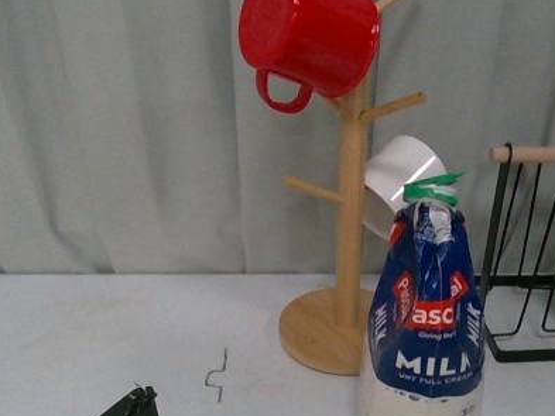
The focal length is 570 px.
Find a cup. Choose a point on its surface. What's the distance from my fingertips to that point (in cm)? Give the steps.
Where the fingertips would meet: pixel (375, 394), depth ≈ 10.2 cm
Cup: pixel (308, 30), depth ≈ 33.8 cm
Forward = object depth - fingertip depth = 33.8 - 10.2 = 23.6 cm
Right of the fingertips ≈ -2.0 cm
Down from the fingertips ≈ -16.9 cm
Distance = sqrt(forward^2 + right^2 + down^2) = sqrt(23.6^2 + (-2.0)^2 + (-16.9)^2) = 29.1 cm
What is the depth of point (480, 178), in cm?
55.9
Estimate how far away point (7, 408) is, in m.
0.445
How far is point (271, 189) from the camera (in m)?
0.542
